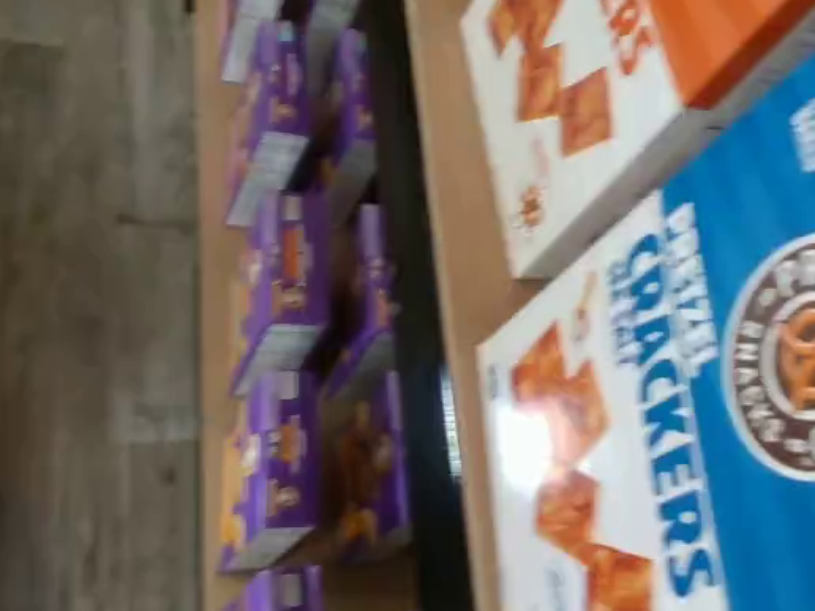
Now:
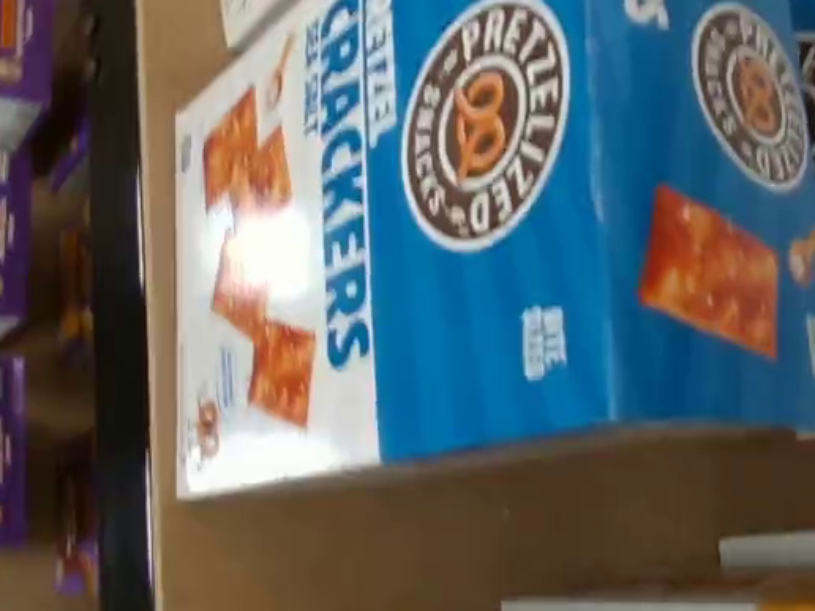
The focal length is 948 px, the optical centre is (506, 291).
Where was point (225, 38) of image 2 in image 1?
[512, 269]
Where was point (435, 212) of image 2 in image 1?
[772, 443]
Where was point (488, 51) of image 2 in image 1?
[808, 287]
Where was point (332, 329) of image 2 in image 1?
[671, 557]
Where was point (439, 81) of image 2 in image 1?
[758, 316]
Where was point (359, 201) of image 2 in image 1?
[684, 431]
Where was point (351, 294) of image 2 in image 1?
[688, 523]
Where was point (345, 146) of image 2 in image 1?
[661, 377]
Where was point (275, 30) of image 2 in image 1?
[573, 270]
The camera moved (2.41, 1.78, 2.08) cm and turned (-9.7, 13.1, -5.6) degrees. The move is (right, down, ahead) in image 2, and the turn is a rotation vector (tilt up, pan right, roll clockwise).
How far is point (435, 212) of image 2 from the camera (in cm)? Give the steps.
Match in image 1: (772, 443)
Lens distortion: small
With the camera's turn undone = (772, 443) rotated by (9.7, -13.1, 5.6) degrees = (539, 292)
Parallax in x = 539 - 435 = 104 px
Pixels from centre = 539 - 506 = 33 px
Depth = (focal length * move right - pixels from centre * move ahead) / parallax = (948 * 2.41 - 33 * 2.08) / 104 = (2284.68 - 68.64) / 104 = 2216.04 / 104 = 21.3 cm
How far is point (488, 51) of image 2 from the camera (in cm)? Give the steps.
Match in image 1: (808, 287)
Lens distortion: small
With the camera's turn undone = (808, 287) rotated by (9.7, -13.1, 5.6) degrees = (591, 147)
Parallax in x = 591 - 488 = 103 px
Pixels from centre = 591 - 506 = 85 px
Depth = (focal length * move right - pixels from centre * move ahead) / parallax = (948 * 2.41 - 85 * 2.08) / 103 = (2284.68 - 176.8) / 103 = 2107.88 / 103 = 20.5 cm
